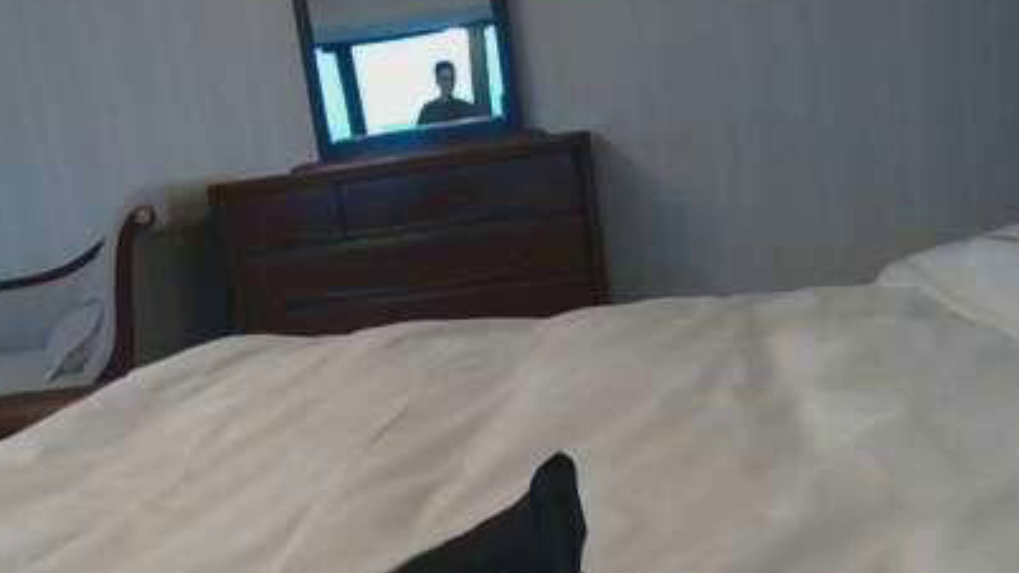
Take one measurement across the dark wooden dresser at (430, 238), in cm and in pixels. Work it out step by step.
True size ≈ 112.2 cm
Edge pixels: (226, 263), (596, 218)
Size in pixels = √((596 − 226)² + (263 − 218)²) = 373 px
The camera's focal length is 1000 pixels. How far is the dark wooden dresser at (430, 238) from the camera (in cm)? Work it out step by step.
Depth = focal length × true size ÷ size in pixels = 1000 × 112.2 ÷ 373 = 300.8 cm
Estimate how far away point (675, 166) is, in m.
3.295
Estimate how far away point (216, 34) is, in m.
3.343
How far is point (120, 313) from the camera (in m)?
2.843
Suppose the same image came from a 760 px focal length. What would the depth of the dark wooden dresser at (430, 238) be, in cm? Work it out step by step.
Depth = focal length × true size ÷ size in pixels = 760 × 112.2 ÷ 373 = 228.6 cm
